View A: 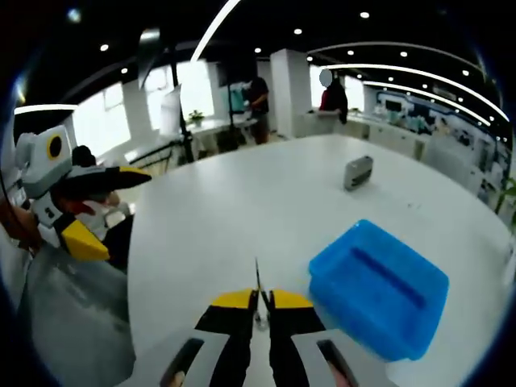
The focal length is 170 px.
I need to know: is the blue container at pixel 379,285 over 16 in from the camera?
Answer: No.
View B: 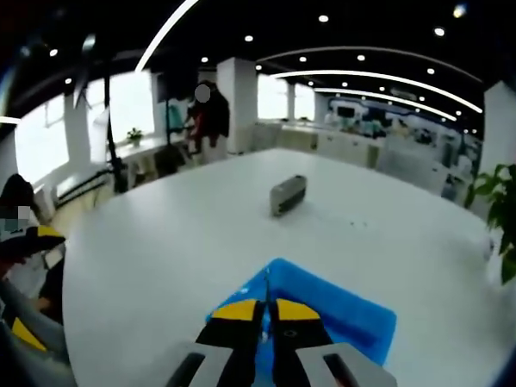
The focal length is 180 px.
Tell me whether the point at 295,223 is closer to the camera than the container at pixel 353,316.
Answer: No.
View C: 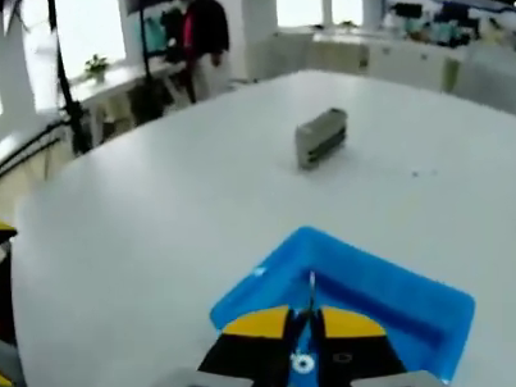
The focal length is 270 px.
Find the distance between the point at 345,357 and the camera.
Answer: Around 2.6 in.
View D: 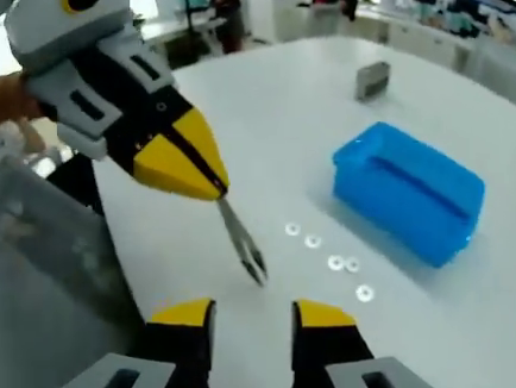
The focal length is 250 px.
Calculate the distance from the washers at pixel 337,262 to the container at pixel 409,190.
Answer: Around 5.8 in.
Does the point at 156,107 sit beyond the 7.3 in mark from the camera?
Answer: No.
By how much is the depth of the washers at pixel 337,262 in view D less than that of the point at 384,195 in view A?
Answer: 4.8 in.
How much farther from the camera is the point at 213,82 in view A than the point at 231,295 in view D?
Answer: 120.8 in.
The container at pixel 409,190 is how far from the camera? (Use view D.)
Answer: Around 11.3 in.
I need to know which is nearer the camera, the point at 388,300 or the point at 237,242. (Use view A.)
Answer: The point at 388,300.
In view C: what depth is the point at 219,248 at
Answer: Around 12.5 in.
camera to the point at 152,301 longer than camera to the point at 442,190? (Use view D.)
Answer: No.
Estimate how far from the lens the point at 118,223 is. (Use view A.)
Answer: Around 24.3 in.
